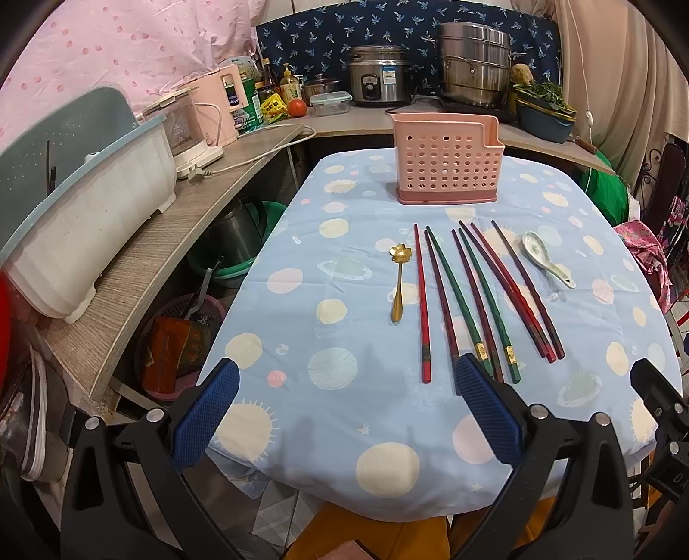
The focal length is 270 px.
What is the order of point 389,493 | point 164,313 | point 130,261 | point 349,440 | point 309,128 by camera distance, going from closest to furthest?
1. point 389,493
2. point 349,440
3. point 130,261
4. point 164,313
5. point 309,128

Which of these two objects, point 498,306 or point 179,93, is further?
point 179,93

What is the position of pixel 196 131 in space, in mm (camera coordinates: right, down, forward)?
(-383, -382, 525)

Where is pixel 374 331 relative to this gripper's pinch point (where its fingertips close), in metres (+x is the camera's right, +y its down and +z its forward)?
(0.031, 0.019, 0.141)

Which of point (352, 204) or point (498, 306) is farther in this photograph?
point (352, 204)

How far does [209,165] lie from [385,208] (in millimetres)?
449

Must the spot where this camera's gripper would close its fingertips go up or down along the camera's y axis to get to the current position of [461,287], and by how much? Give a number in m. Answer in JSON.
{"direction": "up", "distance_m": 0.025}

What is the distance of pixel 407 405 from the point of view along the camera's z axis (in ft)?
0.699

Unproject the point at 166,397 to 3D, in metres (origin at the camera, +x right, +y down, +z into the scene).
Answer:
(-0.370, 0.245, 0.416)

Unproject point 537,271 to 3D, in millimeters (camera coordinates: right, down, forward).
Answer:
(260, -11, 289)

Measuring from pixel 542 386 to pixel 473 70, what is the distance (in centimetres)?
89.6

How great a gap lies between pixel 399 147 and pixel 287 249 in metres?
0.230

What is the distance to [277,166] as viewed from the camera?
750mm

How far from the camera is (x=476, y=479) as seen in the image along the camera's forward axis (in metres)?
0.153

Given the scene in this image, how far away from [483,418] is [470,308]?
21.4cm

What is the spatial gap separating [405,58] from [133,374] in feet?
4.388

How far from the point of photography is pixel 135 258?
320 mm

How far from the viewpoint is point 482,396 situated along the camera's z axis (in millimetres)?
82

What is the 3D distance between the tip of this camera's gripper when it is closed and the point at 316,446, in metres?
0.131

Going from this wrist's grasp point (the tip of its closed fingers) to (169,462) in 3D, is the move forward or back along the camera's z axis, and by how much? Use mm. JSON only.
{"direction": "back", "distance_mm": 86}

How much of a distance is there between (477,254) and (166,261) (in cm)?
42.0

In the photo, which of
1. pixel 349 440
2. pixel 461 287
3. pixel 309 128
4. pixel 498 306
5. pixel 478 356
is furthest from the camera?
pixel 309 128

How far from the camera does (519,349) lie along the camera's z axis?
0.227 meters

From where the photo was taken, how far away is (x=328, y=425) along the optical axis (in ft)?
0.686

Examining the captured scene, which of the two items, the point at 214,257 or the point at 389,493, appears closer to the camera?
the point at 389,493

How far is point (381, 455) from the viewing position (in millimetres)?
185

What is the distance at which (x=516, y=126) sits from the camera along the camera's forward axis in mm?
675
